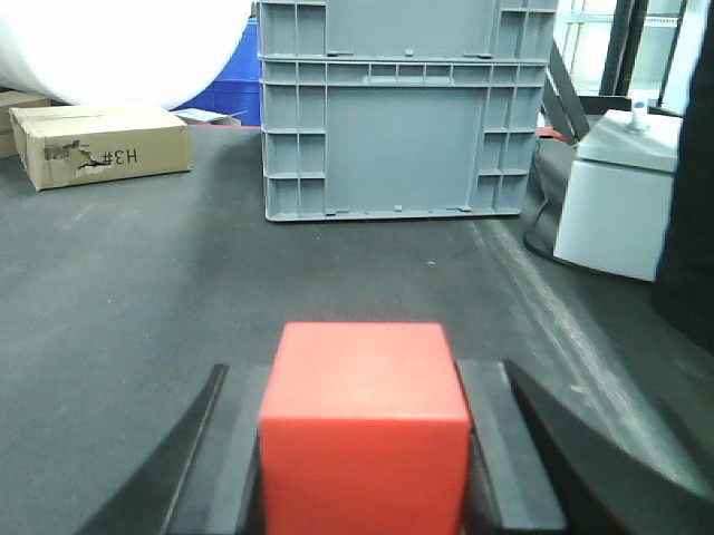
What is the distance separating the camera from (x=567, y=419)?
0.089 m

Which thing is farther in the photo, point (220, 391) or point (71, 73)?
point (71, 73)

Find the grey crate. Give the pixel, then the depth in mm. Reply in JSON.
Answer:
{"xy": [396, 112], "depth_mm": 764}

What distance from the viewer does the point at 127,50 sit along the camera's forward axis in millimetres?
1144

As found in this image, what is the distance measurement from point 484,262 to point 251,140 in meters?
0.694

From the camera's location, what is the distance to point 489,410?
0.095 metres

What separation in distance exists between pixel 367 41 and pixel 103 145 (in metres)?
0.489

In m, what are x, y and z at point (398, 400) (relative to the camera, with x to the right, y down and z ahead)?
(0.007, 0.026, 0.093)

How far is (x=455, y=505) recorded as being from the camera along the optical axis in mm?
96

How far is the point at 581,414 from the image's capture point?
43.4 cm

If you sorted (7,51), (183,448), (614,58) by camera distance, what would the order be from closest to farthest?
(183,448), (7,51), (614,58)

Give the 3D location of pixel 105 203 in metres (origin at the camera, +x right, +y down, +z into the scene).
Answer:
(-0.387, -0.070, 0.858)

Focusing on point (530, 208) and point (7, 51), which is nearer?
point (530, 208)

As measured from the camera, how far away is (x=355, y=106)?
75.3 centimetres

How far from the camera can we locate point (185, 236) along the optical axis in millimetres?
761

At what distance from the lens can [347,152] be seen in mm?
778

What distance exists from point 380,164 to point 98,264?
0.395m

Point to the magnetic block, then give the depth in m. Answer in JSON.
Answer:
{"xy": [365, 428], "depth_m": 0.088}

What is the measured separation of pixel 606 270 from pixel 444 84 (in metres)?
0.322
